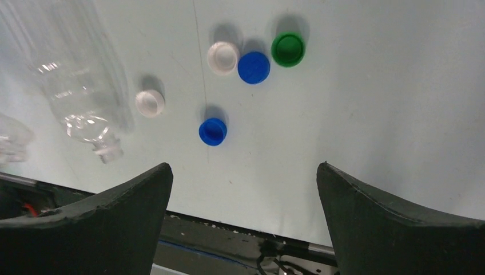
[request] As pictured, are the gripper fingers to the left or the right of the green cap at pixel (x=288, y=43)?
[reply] Left
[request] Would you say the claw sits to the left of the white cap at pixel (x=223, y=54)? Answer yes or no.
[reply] No
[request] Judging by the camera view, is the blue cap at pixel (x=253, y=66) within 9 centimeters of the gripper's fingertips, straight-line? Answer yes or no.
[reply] No
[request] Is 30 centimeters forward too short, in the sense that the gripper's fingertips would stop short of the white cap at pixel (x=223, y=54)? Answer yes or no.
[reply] No
